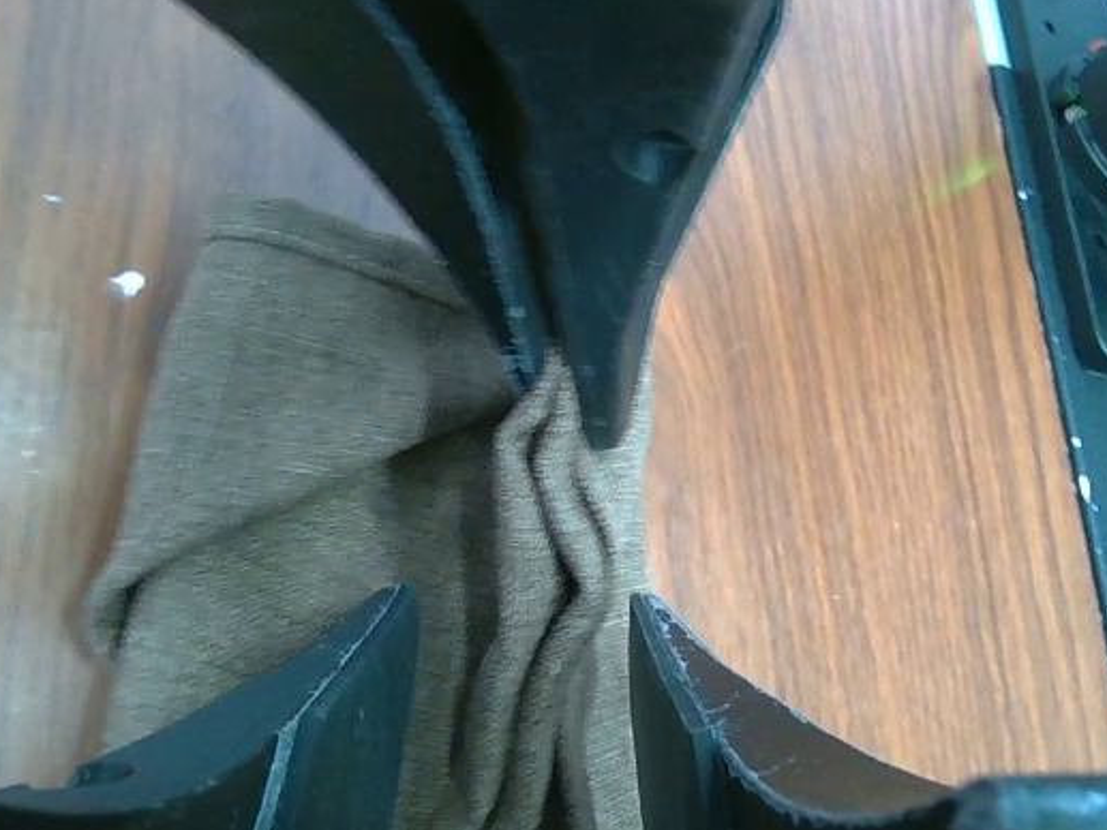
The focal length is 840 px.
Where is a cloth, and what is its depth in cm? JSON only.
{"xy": [341, 448], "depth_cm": 15.1}
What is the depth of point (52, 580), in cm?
14.1
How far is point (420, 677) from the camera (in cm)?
15.5
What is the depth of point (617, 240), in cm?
10.0
